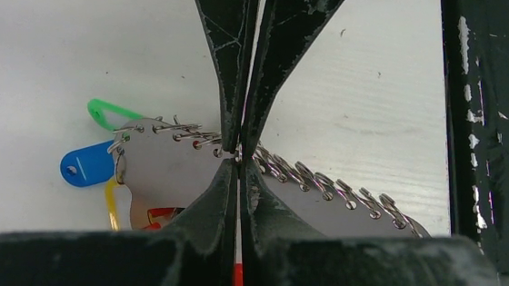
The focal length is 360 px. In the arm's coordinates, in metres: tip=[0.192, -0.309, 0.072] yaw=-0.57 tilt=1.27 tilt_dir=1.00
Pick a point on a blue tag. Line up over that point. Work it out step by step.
Blue tag: at (86, 166)
Where the gripper would land: (238, 165)
Offset right in the image ≈ -0.087 m
Offset up in the image ≈ 0.013 m
Image right, in the arm's axes = (cos(yaw), sin(yaw)) = (cos(-0.57), sin(-0.57)) = (0.842, -0.540)
Image up, in the arm's axes = (-sin(yaw), cos(yaw)) = (0.540, 0.842)
Move = offset right * image right + offset up * image up = -0.087 * (0.842, -0.540) + 0.013 * (0.540, 0.842) = (-0.066, 0.058) m
Goal = tip + move = (0.192, -0.309) + (-0.066, 0.058) = (0.126, -0.251) m
Length of the move = sqrt((-0.066)^2 + 0.058^2) = 0.088 m
Lined up to begin with (within 0.02 m)? 0.088 >= 0.02, so no
